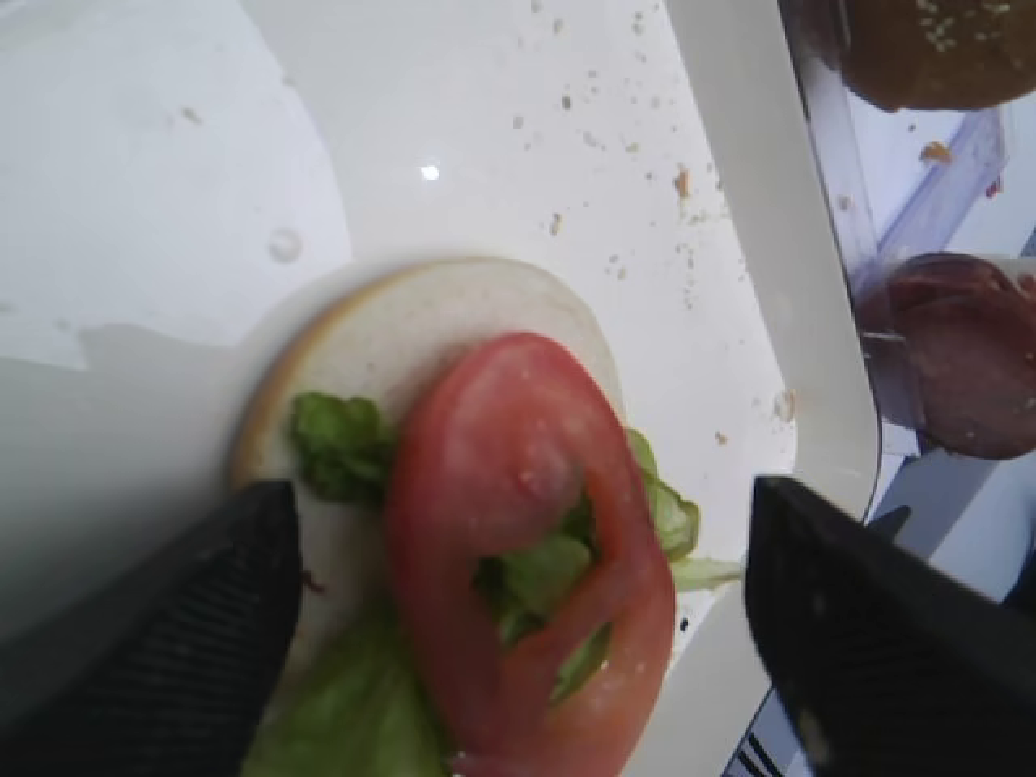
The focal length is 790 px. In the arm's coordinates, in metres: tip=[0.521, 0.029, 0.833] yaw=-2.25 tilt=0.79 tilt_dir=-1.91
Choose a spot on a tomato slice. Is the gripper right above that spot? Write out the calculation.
Tomato slice: pixel (502, 445)
Where the gripper would land: (495, 522)
Offset right in the image ≈ 0.005 m
Offset up in the image ≈ 0.011 m
Image right, in the arm's axes = (cos(yaw), sin(yaw)) = (cos(-2.25), sin(-2.25)) = (-0.628, -0.778)
Image up, in the arm's axes = (-sin(yaw), cos(yaw)) = (0.778, -0.628)
Move = offset right · image right + offset up · image up = 0.005 · (-0.628, -0.778) + 0.011 · (0.778, -0.628) = (0.005, -0.011) m
Goal = tip + move = (0.521, 0.029) + (0.005, -0.011) = (0.526, 0.018) m
Distance to move = √(0.005² + (-0.011)²) = 0.012 m
Lined up (within 0.02 m)? 0.012 < 0.02, so yes
